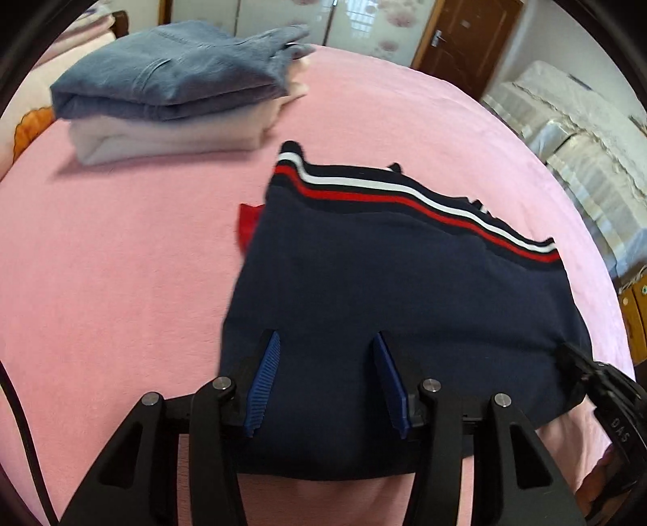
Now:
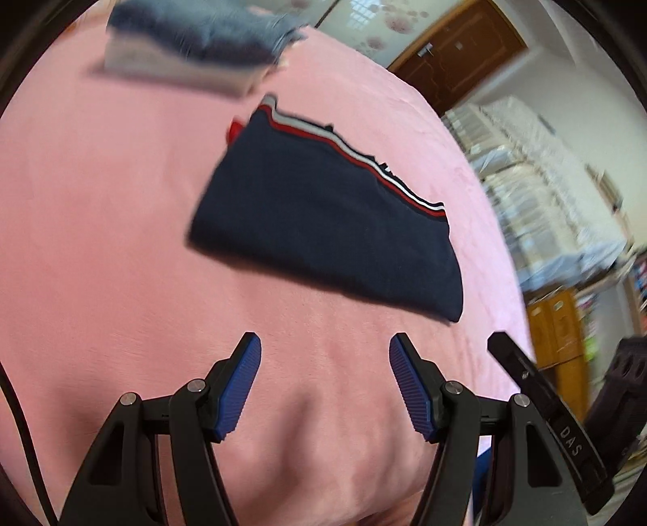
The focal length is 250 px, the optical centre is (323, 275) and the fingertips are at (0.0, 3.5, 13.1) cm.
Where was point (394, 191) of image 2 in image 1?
[503, 246]
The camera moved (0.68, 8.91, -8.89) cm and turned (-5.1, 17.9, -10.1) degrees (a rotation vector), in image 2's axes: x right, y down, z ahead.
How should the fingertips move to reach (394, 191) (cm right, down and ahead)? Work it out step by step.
Same point in image 1: (503, 246)
Lens distortion: too large to triangulate
Estimated depth ≈ 30.2 cm
Right of the camera ≈ 9.3 cm
Down from the camera ≈ -10.9 cm
From the fingertips = (right, down, depth) − fingertips = (9.3, -10.9, 30.2) − (0.0, 3.5, 13.1) = (9.3, -14.4, 17.1) cm
Would closing now pinch that exact spot? no
